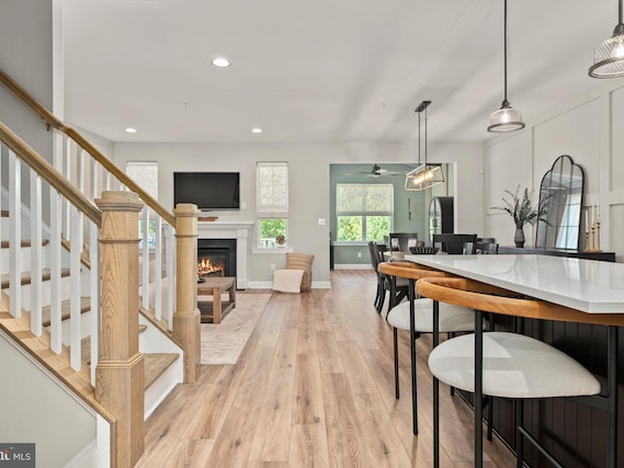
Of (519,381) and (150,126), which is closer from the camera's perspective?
(519,381)

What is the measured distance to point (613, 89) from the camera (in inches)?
155

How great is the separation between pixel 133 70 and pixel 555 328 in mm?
4061

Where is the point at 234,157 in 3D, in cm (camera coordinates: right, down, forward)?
(-141, -139, 679)

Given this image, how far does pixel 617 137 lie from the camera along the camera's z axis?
392 centimetres

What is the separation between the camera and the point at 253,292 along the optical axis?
6.40 metres

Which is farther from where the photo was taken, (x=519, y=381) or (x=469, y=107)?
(x=469, y=107)

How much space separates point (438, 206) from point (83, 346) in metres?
6.69

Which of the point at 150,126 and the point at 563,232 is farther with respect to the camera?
the point at 150,126

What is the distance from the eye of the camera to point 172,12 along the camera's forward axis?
2720 mm

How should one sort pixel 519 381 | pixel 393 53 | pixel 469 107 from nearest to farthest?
pixel 519 381 < pixel 393 53 < pixel 469 107

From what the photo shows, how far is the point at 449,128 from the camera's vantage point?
5877 millimetres

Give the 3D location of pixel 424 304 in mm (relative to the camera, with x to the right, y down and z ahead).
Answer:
(629, 391, 2095)

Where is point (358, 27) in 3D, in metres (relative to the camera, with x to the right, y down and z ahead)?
(0.36, -1.61, 2.93)

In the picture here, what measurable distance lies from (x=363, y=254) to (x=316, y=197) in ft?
13.6

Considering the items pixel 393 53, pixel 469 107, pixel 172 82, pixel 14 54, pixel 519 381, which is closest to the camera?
pixel 519 381

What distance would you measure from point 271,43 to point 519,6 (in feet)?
6.15

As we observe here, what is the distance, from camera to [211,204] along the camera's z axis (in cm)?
676

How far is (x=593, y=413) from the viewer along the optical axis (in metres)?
1.27

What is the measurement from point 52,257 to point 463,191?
664cm

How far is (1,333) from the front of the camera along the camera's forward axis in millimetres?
1422

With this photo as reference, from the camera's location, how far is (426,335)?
3.77 metres

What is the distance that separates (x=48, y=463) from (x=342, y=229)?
9.35 m
